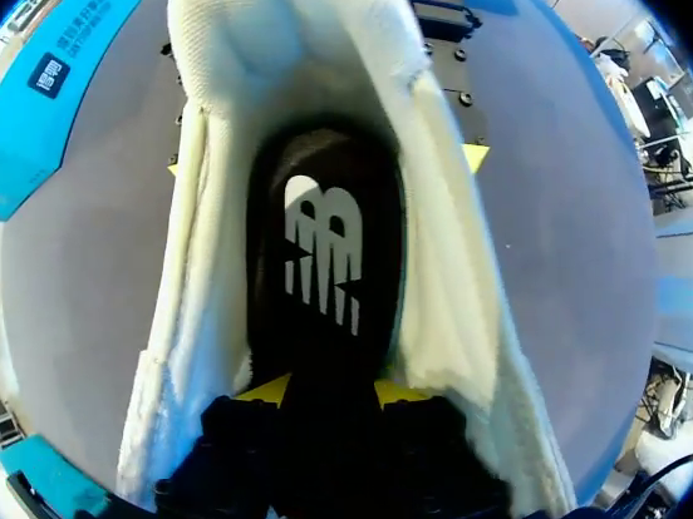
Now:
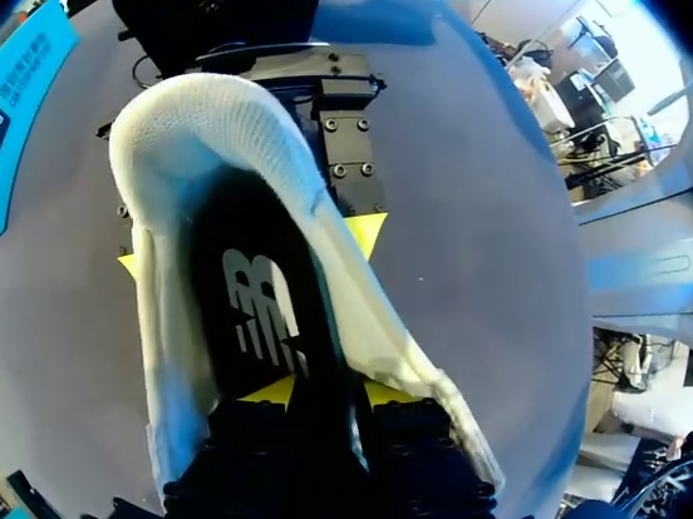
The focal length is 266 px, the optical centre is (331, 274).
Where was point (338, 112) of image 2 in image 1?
[432, 39]
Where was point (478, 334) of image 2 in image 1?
[555, 318]
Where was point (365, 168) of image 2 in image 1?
[464, 97]
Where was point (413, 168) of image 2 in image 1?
[505, 126]
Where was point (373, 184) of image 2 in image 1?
[473, 115]
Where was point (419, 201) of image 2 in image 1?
[511, 160]
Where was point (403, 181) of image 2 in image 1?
[495, 136]
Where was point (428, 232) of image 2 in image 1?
[519, 194]
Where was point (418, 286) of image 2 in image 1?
[504, 250]
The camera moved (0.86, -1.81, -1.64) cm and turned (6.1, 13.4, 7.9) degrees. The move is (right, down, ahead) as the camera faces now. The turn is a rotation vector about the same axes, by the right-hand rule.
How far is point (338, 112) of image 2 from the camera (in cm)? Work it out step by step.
Match in image 1: (432, 39)
Lens distortion: too large to triangulate
Depth ~ 9.7 cm
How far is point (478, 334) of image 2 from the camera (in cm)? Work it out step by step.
Match in image 1: (555, 318)
Lens distortion: too large to triangulate
Depth ~ 17.0 cm
